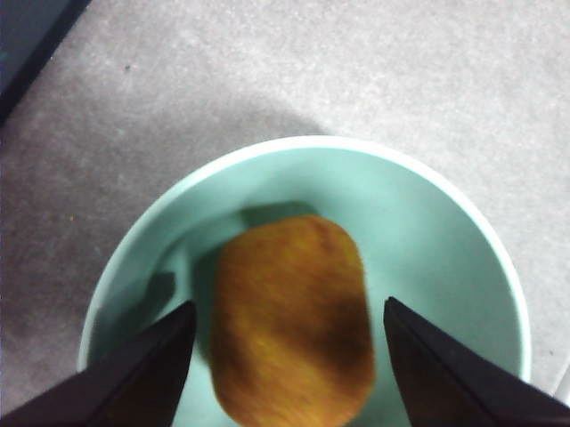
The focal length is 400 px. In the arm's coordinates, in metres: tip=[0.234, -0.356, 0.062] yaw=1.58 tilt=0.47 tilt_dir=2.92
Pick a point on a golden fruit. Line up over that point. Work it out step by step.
Golden fruit: at (292, 323)
Going straight down, the gripper lands at: (295, 311)
Error right in the image ≈ -0.002 m
Error up in the image ≈ -0.002 m
Image right, in the arm's axes = (cos(yaw), sin(yaw)) = (cos(1.58), sin(1.58)) = (-0.009, 1.000)
Image up, in the arm's axes = (-sin(yaw), cos(yaw)) = (-1.000, -0.009)
Move = error right * image right + error up * image up = -0.002 * (-0.009, 1.000) + (-0.002) * (-1.000, -0.009) = (0.002, -0.002) m
New position = tip + move = (0.234, -0.356) + (0.002, -0.002) = (0.236, -0.358) m
Length of the move = sqrt(0.002^2 + (-0.002)^2) = 0.003 m
Lined up before moving (within 0.02 m)? 0.003 < 0.02, so yes
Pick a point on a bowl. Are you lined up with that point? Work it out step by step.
Bowl: at (427, 232)
Going straight down, the gripper lands at: (295, 311)
Error right in the image ≈ 0.044 m
Error up in the image ≈ 0.025 m
Image right, in the arm's axes = (cos(yaw), sin(yaw)) = (cos(1.58), sin(1.58)) = (-0.009, 1.000)
Image up, in the arm's axes = (-sin(yaw), cos(yaw)) = (-1.000, -0.009)
Move = error right * image right + error up * image up = 0.044 * (-0.009, 1.000) + 0.025 * (-1.000, -0.009) = (-0.025, 0.044) m
New position = tip + move = (0.234, -0.356) + (-0.025, 0.044) = (0.209, -0.312) m
Length of the move = sqrt((-0.025)^2 + 0.044^2) = 0.051 m
Lined up (within 0.02 m)? 0.051 >= 0.02, so no
